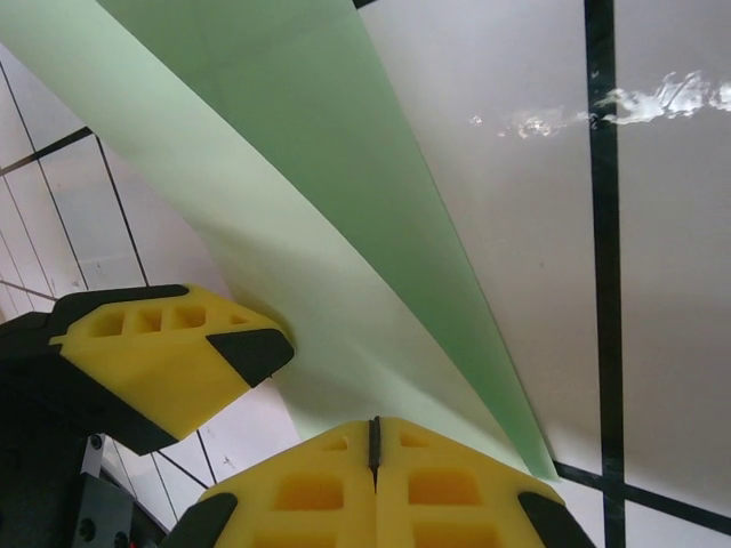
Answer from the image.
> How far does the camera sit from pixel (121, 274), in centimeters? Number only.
23.3
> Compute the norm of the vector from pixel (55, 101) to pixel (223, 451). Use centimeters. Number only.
18.7
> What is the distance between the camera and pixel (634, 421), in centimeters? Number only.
8.1
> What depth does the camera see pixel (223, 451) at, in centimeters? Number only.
22.5
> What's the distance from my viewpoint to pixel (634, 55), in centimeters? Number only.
6.3
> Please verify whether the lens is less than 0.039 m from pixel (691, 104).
no
